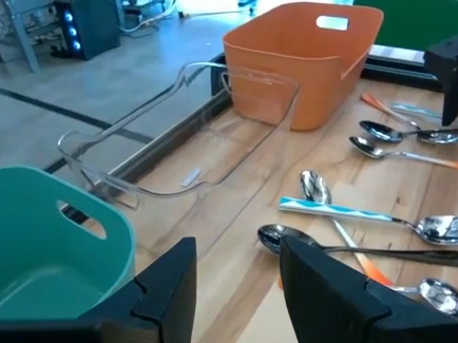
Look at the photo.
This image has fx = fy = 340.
**Question:** To move the teal bin @ [29, 268] off the picture by the shortest route, should it be slid left or right?
(A) right (B) left
**Answer:** B

**Question:** If this photo were flipped top to bottom, which half would the part of the teal bin @ [29, 268] appear in, left or right?
(A) right (B) left
**Answer:** B

**Question:** Hit the thin-handled spoon @ [446, 230] sideways toward the farthest side edge of the frame. Which way is that, left or right?
(A) left (B) right
**Answer:** A

